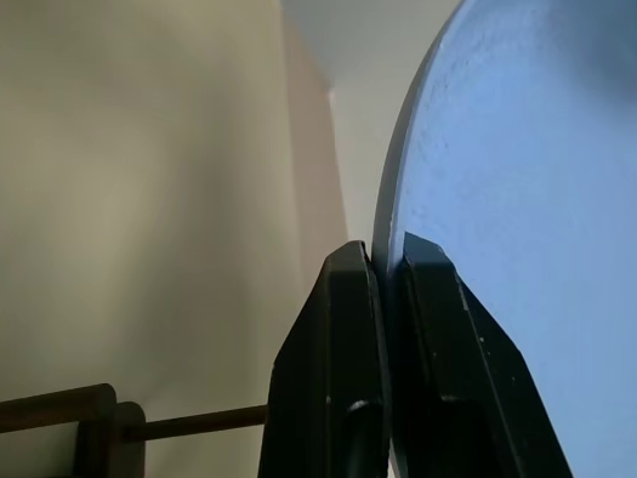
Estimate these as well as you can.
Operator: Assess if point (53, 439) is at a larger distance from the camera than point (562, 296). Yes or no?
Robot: yes
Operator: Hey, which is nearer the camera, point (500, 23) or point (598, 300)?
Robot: point (500, 23)
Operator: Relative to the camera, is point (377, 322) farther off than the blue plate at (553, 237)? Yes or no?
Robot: no
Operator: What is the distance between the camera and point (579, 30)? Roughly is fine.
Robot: about 15 centimeters
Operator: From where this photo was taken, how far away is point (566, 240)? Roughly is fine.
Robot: about 15 centimeters
